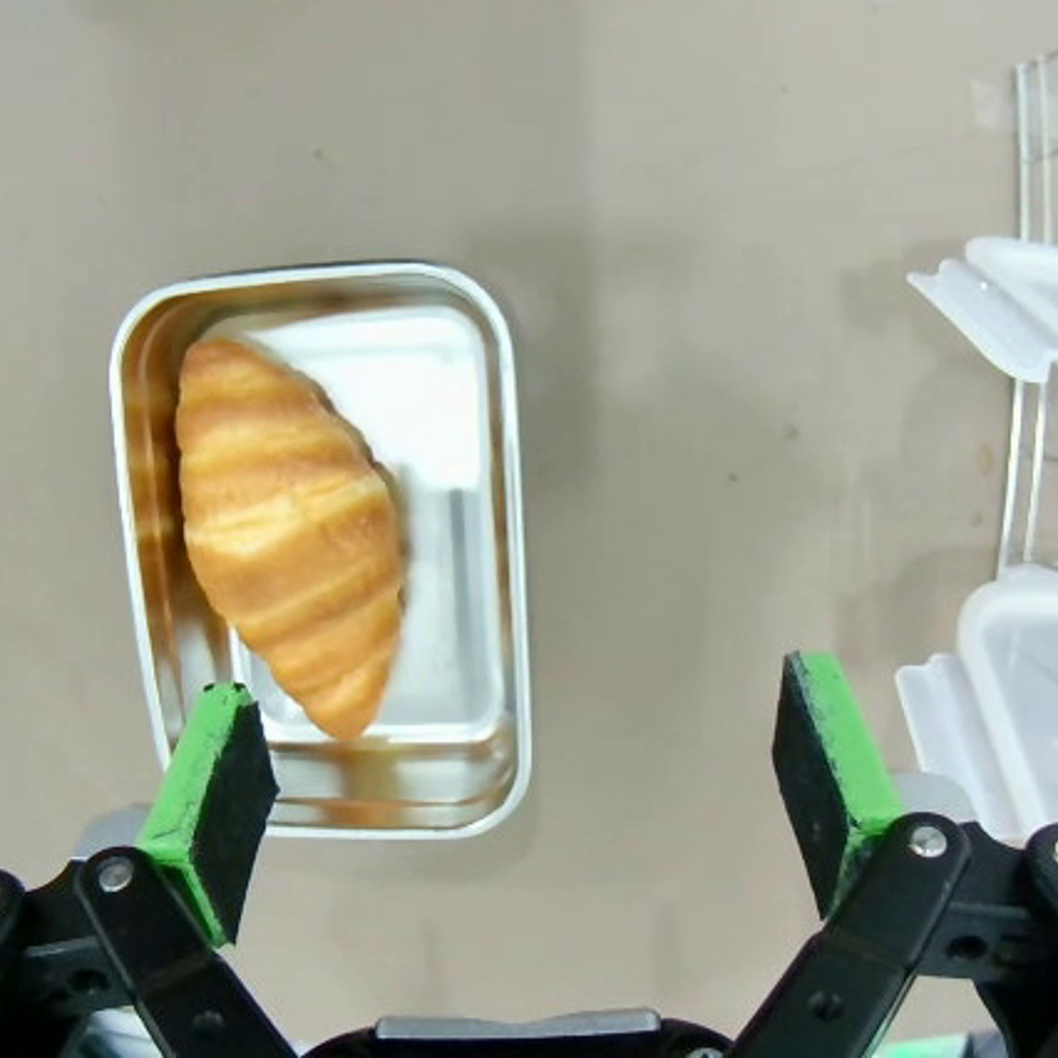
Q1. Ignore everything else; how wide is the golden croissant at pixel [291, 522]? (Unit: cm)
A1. 7.0

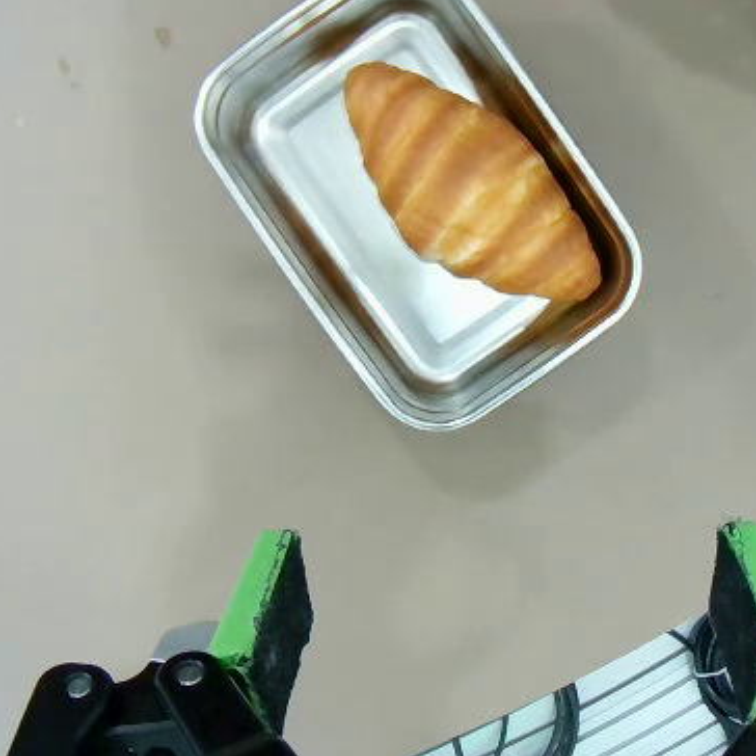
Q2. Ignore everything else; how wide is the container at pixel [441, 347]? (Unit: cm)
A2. 13.2

